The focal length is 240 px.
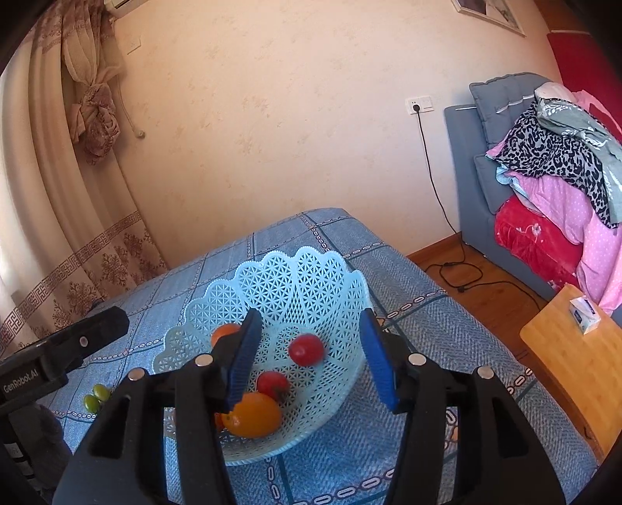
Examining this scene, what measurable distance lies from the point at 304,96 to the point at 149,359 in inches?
44.08

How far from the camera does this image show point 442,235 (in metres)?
1.362

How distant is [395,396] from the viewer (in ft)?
0.208

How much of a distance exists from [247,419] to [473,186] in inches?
57.07

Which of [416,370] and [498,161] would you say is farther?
[498,161]

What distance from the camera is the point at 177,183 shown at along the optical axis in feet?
3.238

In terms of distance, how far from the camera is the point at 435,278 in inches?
48.95

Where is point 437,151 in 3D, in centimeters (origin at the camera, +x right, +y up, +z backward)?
(73.6, 58.9, -112.4)

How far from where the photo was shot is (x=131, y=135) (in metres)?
0.823

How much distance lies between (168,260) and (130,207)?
1.162 ft

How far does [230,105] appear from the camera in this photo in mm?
887

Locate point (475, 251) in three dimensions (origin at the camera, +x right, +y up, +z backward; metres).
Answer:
(1.079, 0.021, -1.276)

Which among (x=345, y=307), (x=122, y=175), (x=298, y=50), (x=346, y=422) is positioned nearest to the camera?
(x=346, y=422)

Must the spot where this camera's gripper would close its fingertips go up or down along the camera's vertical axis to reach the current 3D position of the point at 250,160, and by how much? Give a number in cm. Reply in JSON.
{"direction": "up", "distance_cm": 46.9}

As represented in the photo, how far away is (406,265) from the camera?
0.896 feet

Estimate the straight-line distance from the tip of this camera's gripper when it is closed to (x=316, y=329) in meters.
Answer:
0.100

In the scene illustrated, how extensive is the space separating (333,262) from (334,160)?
38.48 inches

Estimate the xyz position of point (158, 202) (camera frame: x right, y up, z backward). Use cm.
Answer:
(-74.8, 25.9, -99.9)

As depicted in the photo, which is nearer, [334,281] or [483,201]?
[334,281]

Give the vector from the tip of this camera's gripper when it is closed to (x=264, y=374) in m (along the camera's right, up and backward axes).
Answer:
(-0.036, -0.058, -0.040)

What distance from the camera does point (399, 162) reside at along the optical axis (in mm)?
1125

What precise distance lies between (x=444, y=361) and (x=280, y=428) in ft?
0.438

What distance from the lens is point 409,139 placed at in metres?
1.079

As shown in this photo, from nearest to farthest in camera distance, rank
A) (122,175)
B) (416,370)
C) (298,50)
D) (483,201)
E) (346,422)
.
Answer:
(416,370), (346,422), (298,50), (122,175), (483,201)

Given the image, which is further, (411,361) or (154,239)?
(154,239)

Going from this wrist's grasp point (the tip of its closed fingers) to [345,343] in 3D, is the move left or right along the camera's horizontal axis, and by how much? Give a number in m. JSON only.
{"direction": "right", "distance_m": 0.028}

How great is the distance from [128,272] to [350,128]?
45.56 inches
